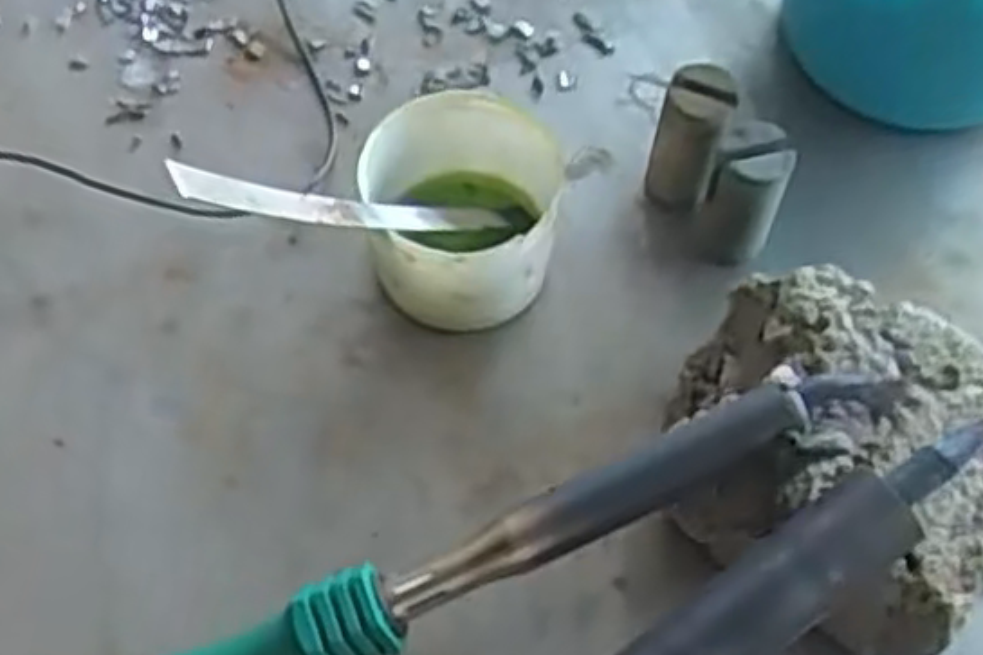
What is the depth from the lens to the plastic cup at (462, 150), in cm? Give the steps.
Opposite edges: (461, 89), (461, 331)
Physical size across the line of sight ~ 8.2 cm
Size in the image = 331 - 89 = 242 px
Focal length ~ 1200 px
Distance = focal length * physical size / size in the image = 1200 * 8.2 / 242 = 40.7 cm
